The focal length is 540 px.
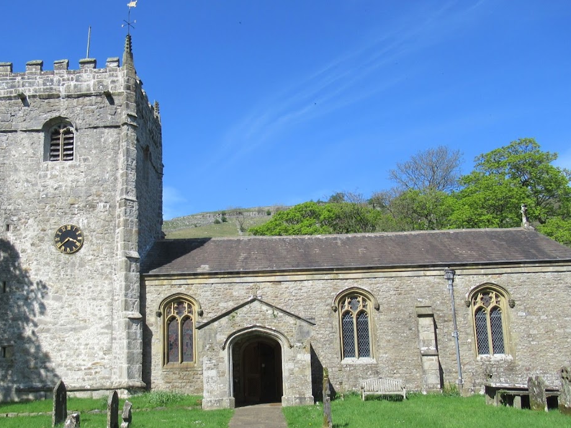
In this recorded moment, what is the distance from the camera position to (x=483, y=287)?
71.3 ft

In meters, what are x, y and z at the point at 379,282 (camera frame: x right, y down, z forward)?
(3.79, 2.77, 21.79)

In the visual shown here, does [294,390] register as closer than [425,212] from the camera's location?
Yes

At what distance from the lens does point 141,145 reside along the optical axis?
24279 mm

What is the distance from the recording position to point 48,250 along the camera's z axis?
71.4 ft

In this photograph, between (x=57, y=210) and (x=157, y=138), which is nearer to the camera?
(x=57, y=210)

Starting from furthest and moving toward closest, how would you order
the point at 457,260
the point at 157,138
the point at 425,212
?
the point at 425,212, the point at 157,138, the point at 457,260

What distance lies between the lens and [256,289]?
71.2 ft

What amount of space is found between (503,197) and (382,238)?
14.1 m

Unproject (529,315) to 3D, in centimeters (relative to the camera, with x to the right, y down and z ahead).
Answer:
(967, 402, 2132)

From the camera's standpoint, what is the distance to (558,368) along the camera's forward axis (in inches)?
812

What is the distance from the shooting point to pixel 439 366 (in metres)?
20.8

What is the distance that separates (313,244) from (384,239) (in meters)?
3.29

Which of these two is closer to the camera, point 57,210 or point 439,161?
point 57,210

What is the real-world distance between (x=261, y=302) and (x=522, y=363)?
10.5 metres

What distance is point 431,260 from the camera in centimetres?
2212

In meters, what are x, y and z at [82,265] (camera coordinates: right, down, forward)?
(-8.05, 2.06, 21.58)

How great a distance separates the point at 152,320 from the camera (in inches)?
848

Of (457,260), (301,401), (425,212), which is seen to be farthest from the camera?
(425,212)

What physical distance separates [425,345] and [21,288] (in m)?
15.8

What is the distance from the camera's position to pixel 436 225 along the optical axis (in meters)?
40.3

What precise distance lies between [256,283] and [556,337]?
12.0 m

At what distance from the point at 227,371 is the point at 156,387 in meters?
3.75
